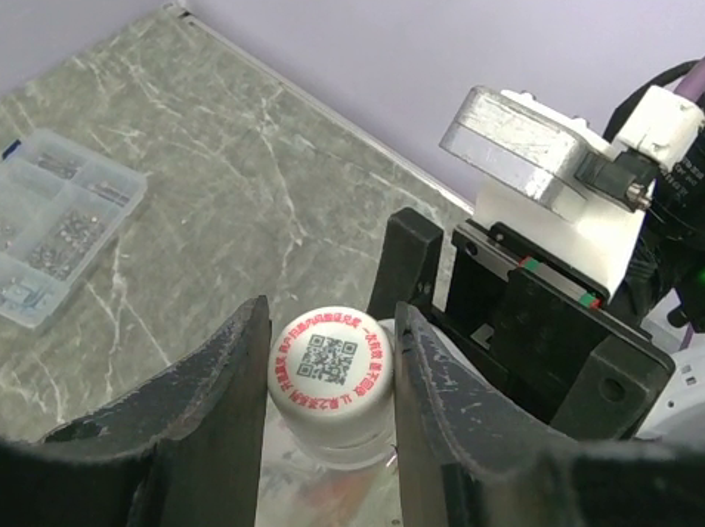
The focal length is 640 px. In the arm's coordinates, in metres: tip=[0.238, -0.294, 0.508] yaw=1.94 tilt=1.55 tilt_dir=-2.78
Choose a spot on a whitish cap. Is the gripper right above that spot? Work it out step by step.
Whitish cap: pixel (331, 371)
Where the gripper would land: below the picture
Offset right in the picture ≈ -0.002 m
Offset up in the picture ≈ -0.017 m (as if seen from straight overhead; perspective puts the point's pixel above the landing spot)
Picture right, in the arm's axes = (cos(yaw), sin(yaw)) = (cos(1.94), sin(1.94)) = (-0.361, 0.933)
Picture up, in the arm's axes = (-sin(yaw), cos(yaw)) = (-0.933, -0.361)
Move = offset right × picture right + offset up × picture up = -0.002 × (-0.361, 0.933) + (-0.017) × (-0.933, -0.361) = (0.017, 0.004) m
New position = tip + move = (0.238, -0.294) + (0.017, 0.004) = (0.255, -0.290) m
Distance to move = √(0.017² + 0.004²) = 0.017 m
Lined up (within 0.02 m)? 0.017 < 0.02, so yes
